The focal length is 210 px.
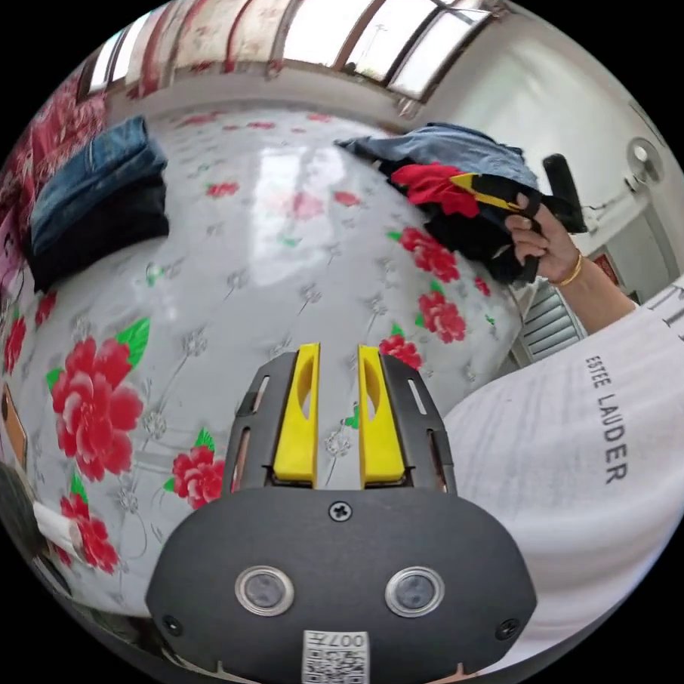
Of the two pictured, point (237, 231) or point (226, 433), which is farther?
point (237, 231)

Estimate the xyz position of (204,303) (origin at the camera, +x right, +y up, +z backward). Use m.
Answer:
(-0.200, 0.057, -0.268)

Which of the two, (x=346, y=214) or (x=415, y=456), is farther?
(x=346, y=214)

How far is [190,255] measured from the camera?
288 mm

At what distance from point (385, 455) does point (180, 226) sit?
48.0 cm

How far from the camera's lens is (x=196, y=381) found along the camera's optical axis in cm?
22.7

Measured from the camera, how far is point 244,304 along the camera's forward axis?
0.949 ft

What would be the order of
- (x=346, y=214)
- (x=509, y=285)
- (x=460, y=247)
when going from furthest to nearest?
(x=509, y=285), (x=460, y=247), (x=346, y=214)

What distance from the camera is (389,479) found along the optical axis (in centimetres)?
6.0

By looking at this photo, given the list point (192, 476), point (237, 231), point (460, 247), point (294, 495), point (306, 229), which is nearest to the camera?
point (294, 495)

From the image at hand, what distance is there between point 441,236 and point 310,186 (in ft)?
1.316

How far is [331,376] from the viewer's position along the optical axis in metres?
0.289

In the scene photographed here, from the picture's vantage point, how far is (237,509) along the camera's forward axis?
42mm

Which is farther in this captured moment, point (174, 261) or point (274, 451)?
point (174, 261)

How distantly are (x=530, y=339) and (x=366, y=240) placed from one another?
222.0 centimetres

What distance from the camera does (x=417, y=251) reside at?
488 mm

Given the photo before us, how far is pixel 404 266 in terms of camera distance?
44.3 cm

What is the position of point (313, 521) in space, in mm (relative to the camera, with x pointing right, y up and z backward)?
(-7, -46, -42)

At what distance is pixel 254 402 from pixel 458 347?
42.2 centimetres

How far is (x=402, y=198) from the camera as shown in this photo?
24.46 inches

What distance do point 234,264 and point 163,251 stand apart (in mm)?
146

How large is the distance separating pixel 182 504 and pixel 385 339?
0.375 meters

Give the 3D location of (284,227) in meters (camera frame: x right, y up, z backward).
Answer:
(-0.115, 0.227, -0.378)
